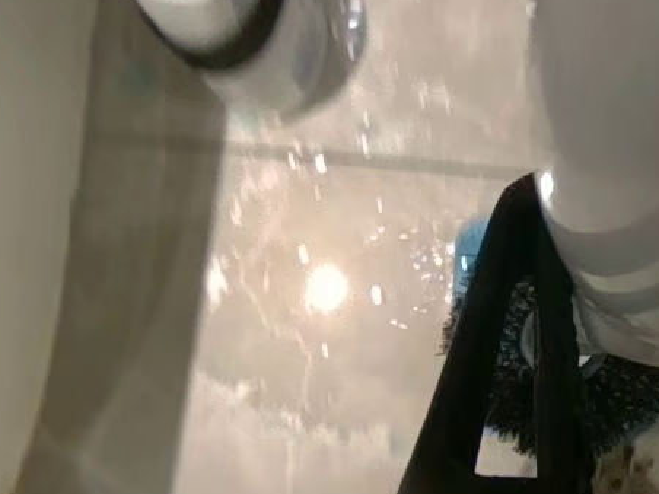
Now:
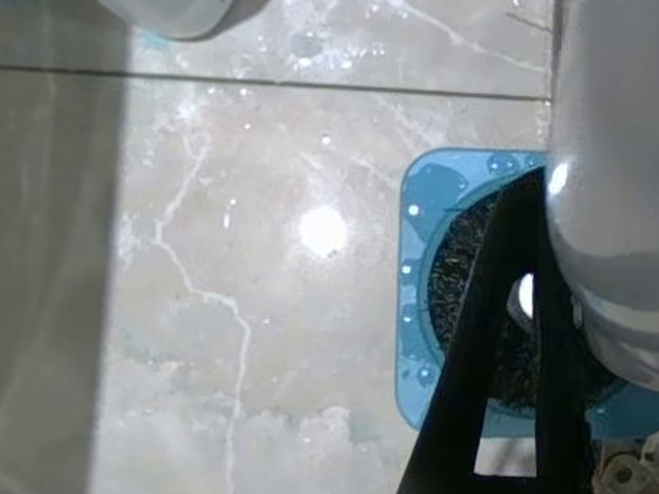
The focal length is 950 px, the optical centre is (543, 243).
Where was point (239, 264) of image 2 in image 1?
[306, 304]
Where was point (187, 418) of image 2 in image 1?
[257, 430]
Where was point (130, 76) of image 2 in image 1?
[226, 151]
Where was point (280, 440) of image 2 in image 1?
[333, 451]
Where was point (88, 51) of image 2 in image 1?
[193, 130]
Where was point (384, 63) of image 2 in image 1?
[430, 145]
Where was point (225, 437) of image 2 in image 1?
[287, 446]
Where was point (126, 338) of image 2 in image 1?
[210, 362]
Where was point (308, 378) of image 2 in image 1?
[357, 399]
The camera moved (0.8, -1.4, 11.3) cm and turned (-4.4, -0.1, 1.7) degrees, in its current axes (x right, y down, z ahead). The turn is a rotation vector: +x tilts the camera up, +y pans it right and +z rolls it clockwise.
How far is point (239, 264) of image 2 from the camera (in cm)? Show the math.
In image 1: (306, 304)
Lens distortion: small
With the camera's turn undone = (306, 304) rotated by (4.4, 0.1, -1.7) degrees = (309, 238)
Shift in x = 309 - 239 = 70 px
Pixels from centre = 309 - 543 = -234 px
Depth = (focal length * move right - pixels from centre * move ahead) / shift = (950 * 0.8 - (-234) * 11.3) / 70 = (760 - (-2644.2)) / 70 = 3404.2 / 70 = 48.6 cm
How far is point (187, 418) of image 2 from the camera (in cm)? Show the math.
In image 1: (257, 430)
Lens distortion: small
With the camera's turn undone = (257, 430) rotated by (4.4, 0.1, -1.7) degrees = (267, 363)
Shift in x = 267 - 187 = 80 px
Pixels from centre = 267 - 543 = -276 px
Depth = (focal length * move right - pixels from centre * move ahead) / shift = (950 * 0.8 - (-276) * 11.3) / 80 = (760 - (-3118.8)) / 80 = 3878.8 / 80 = 48.5 cm
